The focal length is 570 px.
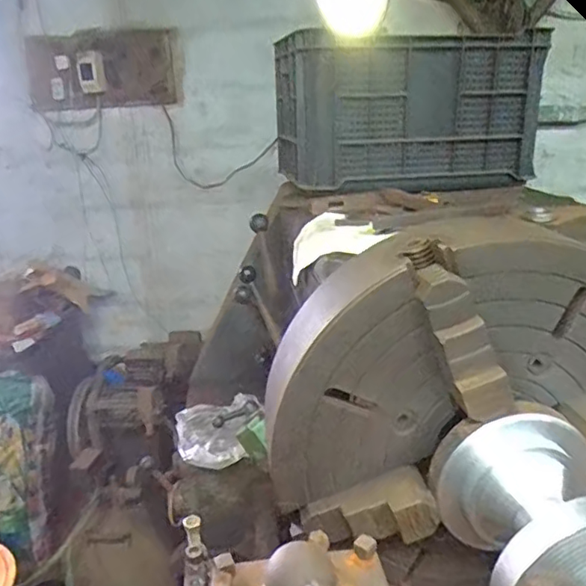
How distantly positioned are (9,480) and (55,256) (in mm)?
749

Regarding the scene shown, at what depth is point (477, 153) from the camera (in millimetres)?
1224

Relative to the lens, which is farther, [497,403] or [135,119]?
[135,119]

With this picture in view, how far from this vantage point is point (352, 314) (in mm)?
589

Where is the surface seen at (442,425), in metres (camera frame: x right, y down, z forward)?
(0.169, 0.150, 0.648)

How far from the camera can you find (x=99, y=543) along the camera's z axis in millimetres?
1435

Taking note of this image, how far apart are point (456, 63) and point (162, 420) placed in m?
1.060

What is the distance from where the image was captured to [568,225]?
91.7 cm

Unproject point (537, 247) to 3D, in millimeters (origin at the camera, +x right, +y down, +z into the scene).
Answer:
(259, -49, 610)

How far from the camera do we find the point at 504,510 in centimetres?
55.9

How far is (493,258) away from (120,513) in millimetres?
1230

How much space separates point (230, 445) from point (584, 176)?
1668 mm

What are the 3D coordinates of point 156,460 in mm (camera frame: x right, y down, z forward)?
(-344, 423, 1448)

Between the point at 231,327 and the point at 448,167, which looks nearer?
the point at 448,167

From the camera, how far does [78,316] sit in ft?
7.756

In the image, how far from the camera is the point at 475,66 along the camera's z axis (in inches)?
46.09

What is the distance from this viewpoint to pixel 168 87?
2598 mm

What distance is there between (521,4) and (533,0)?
0.178ft

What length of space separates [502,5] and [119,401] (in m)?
1.745

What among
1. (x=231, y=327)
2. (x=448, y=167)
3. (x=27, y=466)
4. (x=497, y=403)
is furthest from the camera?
(x=27, y=466)

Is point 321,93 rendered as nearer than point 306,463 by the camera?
No

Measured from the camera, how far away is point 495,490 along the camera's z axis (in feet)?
1.834

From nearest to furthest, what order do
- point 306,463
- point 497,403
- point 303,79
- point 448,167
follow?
1. point 497,403
2. point 306,463
3. point 303,79
4. point 448,167
